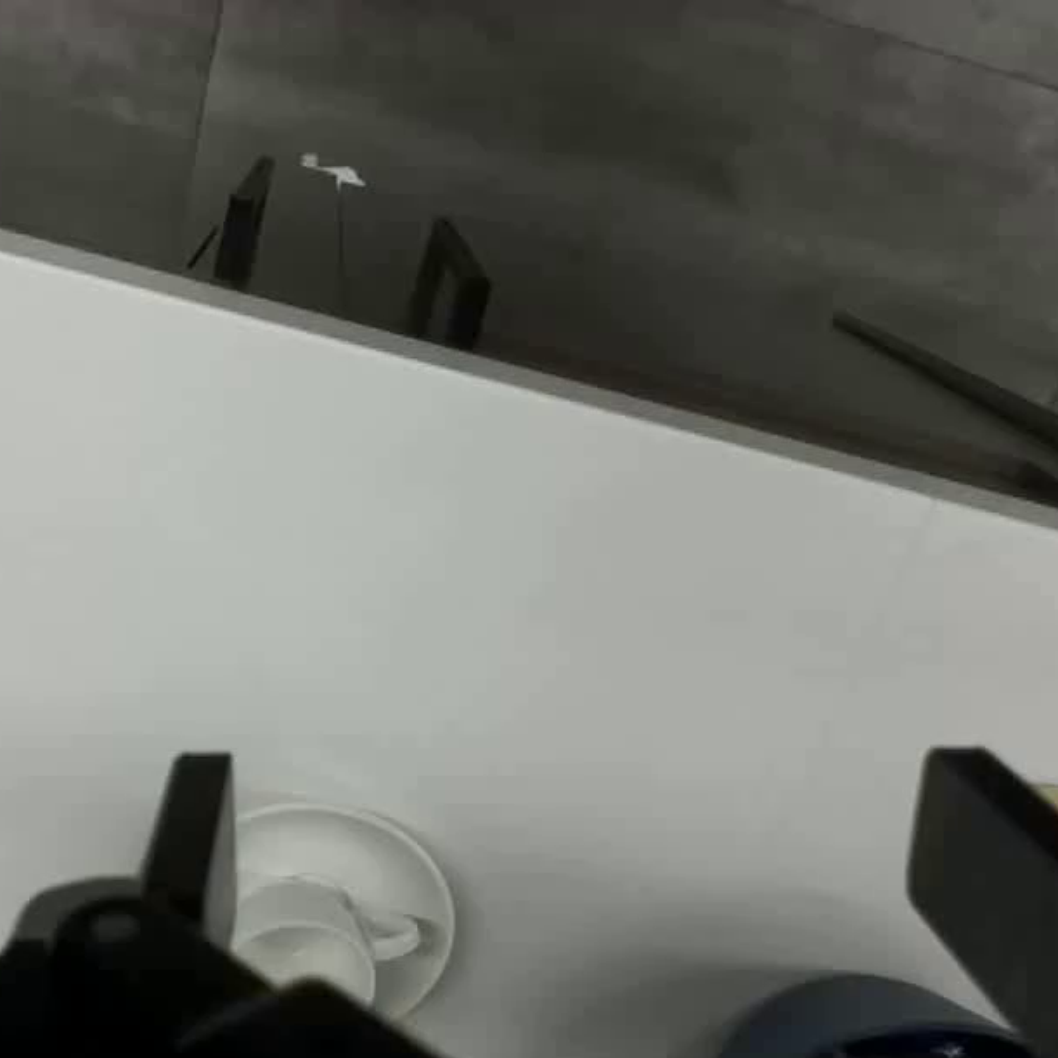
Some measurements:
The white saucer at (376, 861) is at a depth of 53 centimeters.
